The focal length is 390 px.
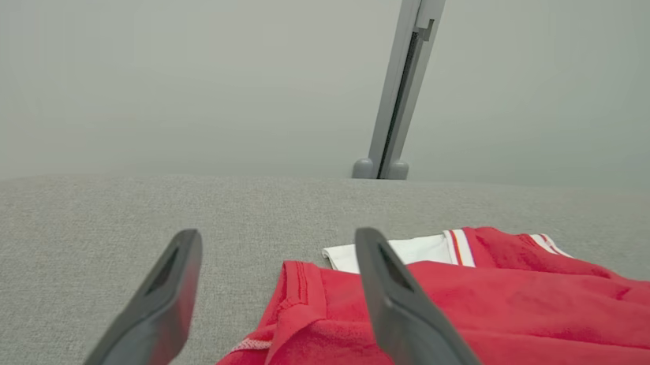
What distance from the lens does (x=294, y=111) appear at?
744 mm

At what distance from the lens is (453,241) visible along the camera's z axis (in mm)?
354

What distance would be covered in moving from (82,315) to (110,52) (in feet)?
1.791

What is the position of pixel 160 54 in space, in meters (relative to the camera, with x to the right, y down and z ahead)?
(-0.282, -0.220, 0.658)

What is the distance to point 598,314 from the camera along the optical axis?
0.226m

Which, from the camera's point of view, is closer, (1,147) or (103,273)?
(103,273)

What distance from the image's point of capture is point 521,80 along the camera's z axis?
0.767 m

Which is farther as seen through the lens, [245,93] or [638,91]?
[638,91]

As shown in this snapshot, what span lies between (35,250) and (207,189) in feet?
0.564

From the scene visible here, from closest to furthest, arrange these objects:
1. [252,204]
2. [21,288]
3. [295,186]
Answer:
1. [21,288]
2. [252,204]
3. [295,186]

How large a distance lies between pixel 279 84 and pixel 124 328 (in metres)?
0.679

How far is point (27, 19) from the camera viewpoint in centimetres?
59.6

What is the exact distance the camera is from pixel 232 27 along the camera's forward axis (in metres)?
0.653

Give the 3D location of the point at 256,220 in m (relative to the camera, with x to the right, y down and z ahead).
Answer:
(-0.066, 0.037, 0.368)

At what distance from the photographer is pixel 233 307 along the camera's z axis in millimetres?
266

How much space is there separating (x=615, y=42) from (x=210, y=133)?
761 millimetres

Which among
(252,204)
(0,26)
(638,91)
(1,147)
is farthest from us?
(638,91)

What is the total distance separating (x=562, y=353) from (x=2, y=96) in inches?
34.10

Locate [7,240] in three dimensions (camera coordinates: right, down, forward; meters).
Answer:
(-0.275, 0.050, 0.304)

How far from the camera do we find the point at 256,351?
8.12 inches

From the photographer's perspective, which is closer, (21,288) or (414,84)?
(21,288)

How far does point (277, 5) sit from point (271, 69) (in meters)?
0.103

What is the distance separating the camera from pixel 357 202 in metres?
0.421
